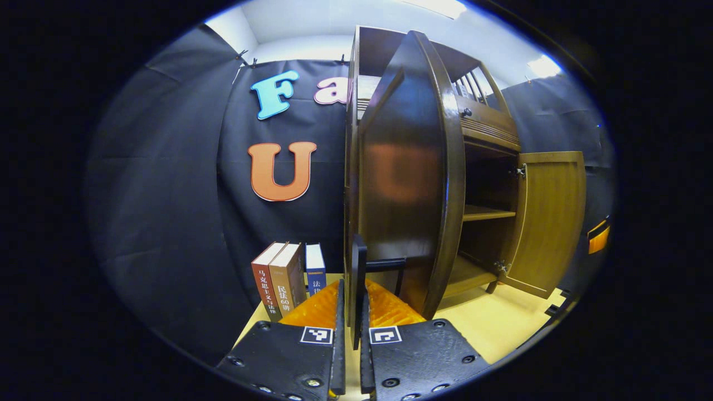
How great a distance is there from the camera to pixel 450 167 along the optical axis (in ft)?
0.309

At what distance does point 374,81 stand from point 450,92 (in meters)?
0.309

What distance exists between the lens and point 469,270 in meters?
0.538

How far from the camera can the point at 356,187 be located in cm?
33.5

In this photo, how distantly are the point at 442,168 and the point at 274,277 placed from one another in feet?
1.161

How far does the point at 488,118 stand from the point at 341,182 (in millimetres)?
621

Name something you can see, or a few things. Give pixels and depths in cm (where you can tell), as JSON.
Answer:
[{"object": "pale table", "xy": [490, 323]}, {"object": "thin dark upright handle", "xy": [358, 278], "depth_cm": 10.7}, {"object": "shoe cabinet", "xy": [484, 128], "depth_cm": 34.4}]

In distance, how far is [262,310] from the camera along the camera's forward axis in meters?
0.399

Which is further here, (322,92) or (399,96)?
(322,92)

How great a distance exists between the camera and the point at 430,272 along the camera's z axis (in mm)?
103

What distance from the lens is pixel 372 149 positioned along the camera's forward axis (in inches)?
9.87

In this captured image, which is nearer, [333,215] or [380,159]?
[380,159]

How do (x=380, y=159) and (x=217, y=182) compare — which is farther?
(x=217, y=182)

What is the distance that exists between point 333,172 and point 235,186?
0.431 meters

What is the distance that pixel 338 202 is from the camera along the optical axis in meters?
0.751

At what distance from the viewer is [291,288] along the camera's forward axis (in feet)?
1.079

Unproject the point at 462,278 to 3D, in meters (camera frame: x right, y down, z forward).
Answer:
(0.396, 0.309, 0.502)

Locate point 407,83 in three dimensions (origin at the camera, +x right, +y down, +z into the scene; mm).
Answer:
(50, -125, 124)
